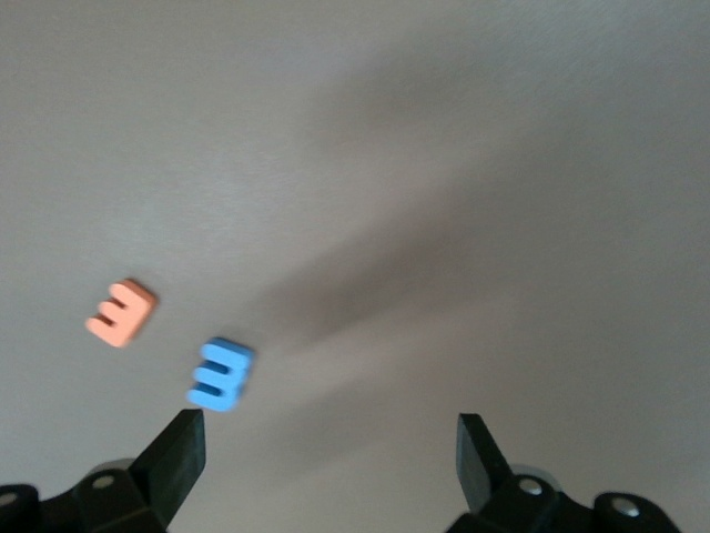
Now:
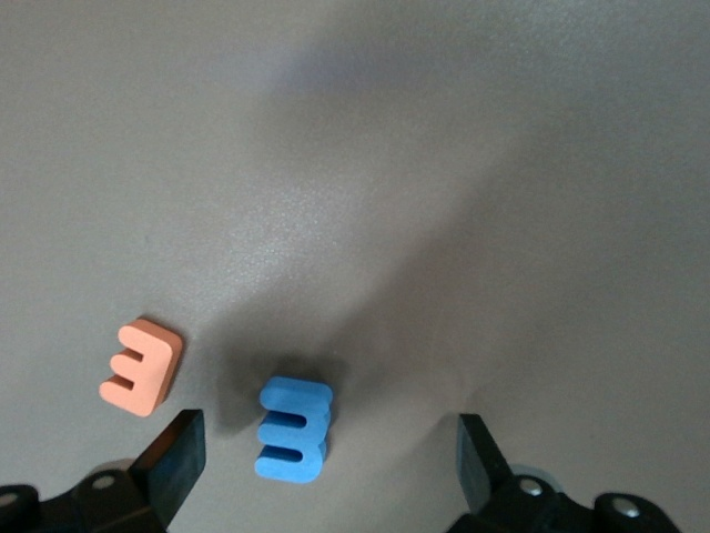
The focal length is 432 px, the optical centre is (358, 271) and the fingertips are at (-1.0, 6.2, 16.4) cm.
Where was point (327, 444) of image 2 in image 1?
[242, 388]
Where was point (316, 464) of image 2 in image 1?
[231, 400]
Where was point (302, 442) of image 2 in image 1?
[224, 384]
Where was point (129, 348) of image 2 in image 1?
[116, 298]
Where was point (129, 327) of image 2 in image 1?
[119, 284]
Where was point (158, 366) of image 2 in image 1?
[135, 314]
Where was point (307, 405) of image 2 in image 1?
[234, 361]
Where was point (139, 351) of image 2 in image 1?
[123, 302]
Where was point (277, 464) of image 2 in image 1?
[204, 396]
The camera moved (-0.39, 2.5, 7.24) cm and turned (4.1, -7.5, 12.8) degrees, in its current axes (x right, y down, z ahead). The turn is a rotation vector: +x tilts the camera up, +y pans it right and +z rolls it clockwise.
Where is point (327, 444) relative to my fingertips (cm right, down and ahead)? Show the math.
Same point in image 1: (242, 388)
Lens distortion: small
With the camera's turn undone = (242, 388) rotated by (-4.1, 7.5, -12.8) degrees = (330, 435)
Disparity in y = 435 - 444 = -9 px, too small to triangulate
Depth by eye: about 15.6 cm
Right of the camera = (x - centre x) * depth / focal length = (327 - 358) * 15.6 / 432 = -1.1 cm
Down from the camera = (y - centre y) * depth / focal length = (444 - 271) * 15.6 / 432 = 6.2 cm
From the fingertips = (right, down, depth) - fingertips = (-1.1, 6.2, 15.6) - (-1.0, 6.2, 16.4) = (-0.1, 0.0, -0.8) cm
Between the fingers? yes
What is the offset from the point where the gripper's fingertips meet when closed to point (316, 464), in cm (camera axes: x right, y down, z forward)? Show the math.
Same point in image 1: (231, 400)
Lens distortion: small
With the camera's turn undone = (231, 400) rotated by (-4.1, 7.5, -12.8) degrees = (322, 450)
Disparity in y = 450 - 464 = -14 px
Pixels from centre = 450 - 271 = 179 px
Depth = (focal length * move down - pixels from centre * move ahead) / disparity = (432 * 2.5 - 179 * 7.24) / (-14) = (1080 - 1295.96) / (-14) = -215.96 / (-14) = 15.4 cm
Right of the camera = (x - centre x) * depth / focal length = (316 - 358) * 15.4 / 432 = -1.5 cm
Down from the camera = (y - centre y) * depth / focal length = (464 - 271) * 15.4 / 432 = 6.9 cm
From the fingertips = (right, down, depth) - fingertips = (-1.5, 6.9, 15.4) - (-1.0, 6.2, 16.4) = (-0.5, 0.7, -1.0) cm
Between the fingers? yes
